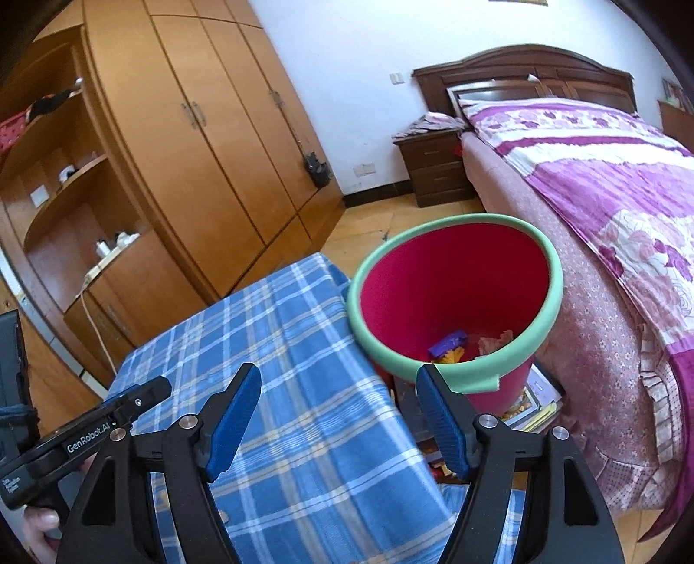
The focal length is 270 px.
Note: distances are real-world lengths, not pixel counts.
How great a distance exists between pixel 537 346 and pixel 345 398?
0.182 m

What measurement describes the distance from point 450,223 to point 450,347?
0.745 ft

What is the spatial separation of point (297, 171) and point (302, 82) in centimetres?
88.0

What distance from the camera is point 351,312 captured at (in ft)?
0.968

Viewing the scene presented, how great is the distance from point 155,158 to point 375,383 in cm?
105.2

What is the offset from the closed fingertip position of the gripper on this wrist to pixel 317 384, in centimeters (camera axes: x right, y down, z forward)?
(-2.6, 5.4, 13.7)

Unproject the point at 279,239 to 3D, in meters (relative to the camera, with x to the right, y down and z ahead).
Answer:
(-0.333, -0.310, 1.392)

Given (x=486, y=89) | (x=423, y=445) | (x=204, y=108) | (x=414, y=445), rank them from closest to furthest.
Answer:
(x=414, y=445) < (x=423, y=445) < (x=204, y=108) < (x=486, y=89)

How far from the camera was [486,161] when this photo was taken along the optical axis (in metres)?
0.927

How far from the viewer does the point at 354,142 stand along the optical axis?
6.232 feet

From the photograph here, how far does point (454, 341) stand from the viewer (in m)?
0.457

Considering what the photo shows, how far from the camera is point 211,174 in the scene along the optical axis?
98.3cm

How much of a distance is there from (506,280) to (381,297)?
19.0 cm

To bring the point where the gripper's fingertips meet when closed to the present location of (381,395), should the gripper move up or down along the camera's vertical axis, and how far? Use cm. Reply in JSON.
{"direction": "down", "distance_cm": 5.2}

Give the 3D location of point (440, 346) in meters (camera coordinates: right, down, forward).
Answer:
(0.182, 0.091, 0.462)

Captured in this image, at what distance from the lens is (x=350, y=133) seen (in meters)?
1.852

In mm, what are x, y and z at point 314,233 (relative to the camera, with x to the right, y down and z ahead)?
(-176, -422, 1749)

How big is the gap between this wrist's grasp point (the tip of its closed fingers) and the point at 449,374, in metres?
0.119

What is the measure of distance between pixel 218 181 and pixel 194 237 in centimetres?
30.2

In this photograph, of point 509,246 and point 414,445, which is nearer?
point 414,445

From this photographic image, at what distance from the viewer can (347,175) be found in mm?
2122

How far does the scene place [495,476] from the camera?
4.9 cm

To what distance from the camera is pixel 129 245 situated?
74.6 centimetres

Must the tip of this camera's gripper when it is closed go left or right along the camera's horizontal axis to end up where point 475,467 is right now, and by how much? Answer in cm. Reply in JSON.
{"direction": "right", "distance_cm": 3.7}

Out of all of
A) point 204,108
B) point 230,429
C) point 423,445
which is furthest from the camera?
point 204,108

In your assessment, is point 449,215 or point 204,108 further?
point 449,215
